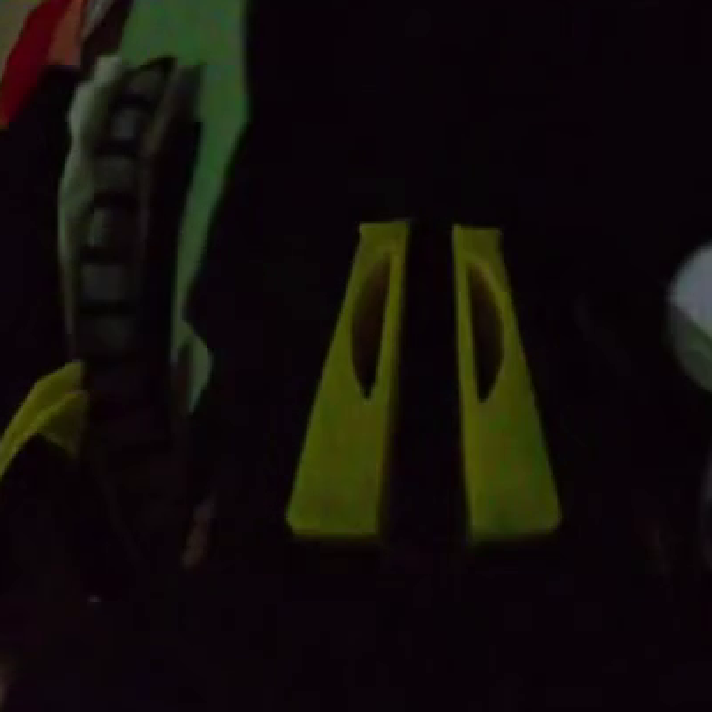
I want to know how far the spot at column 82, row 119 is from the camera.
about 320 mm
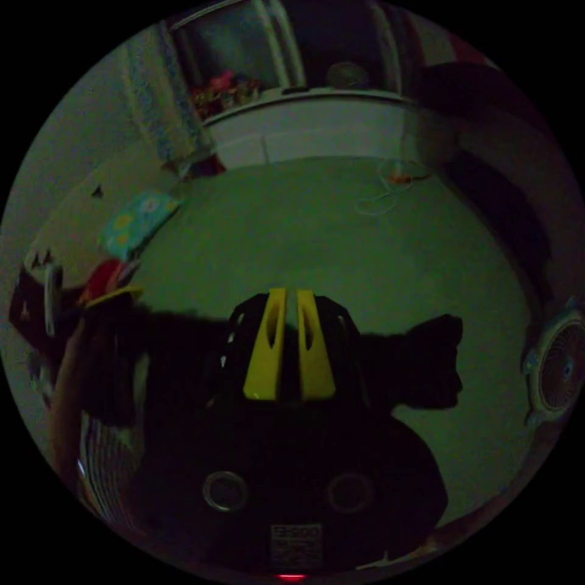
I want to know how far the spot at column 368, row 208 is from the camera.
about 548 mm
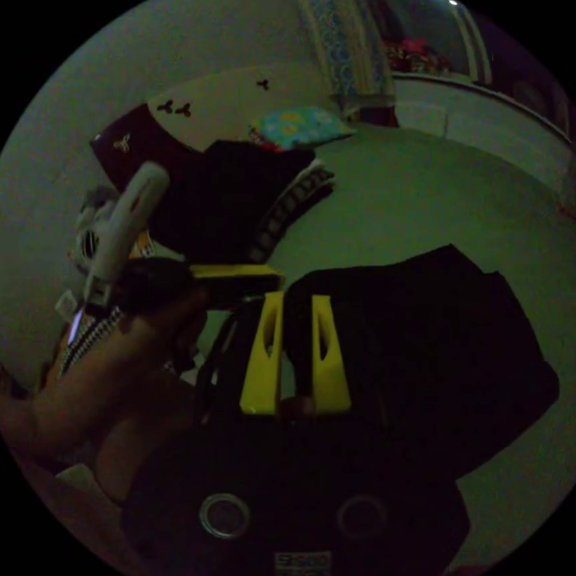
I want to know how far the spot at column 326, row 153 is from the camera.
about 781 mm
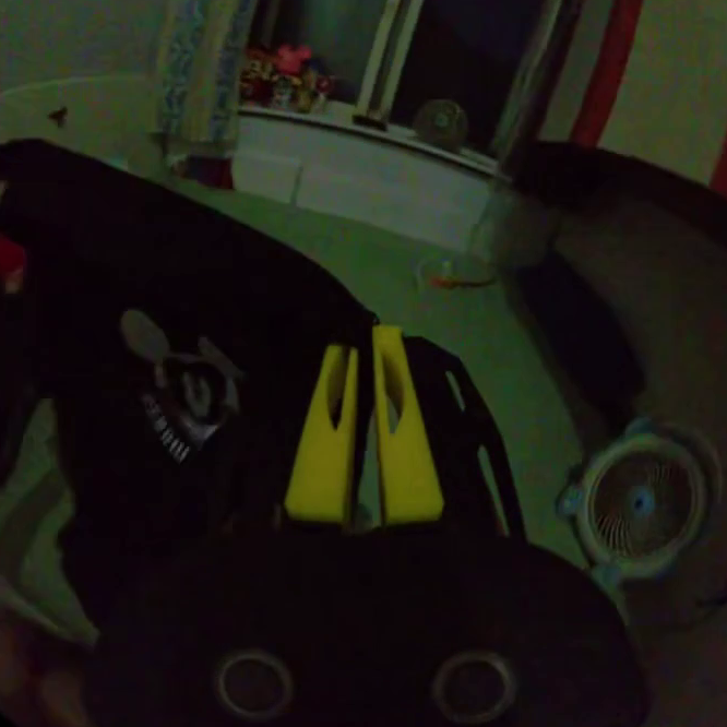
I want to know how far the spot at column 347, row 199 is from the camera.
about 1501 mm
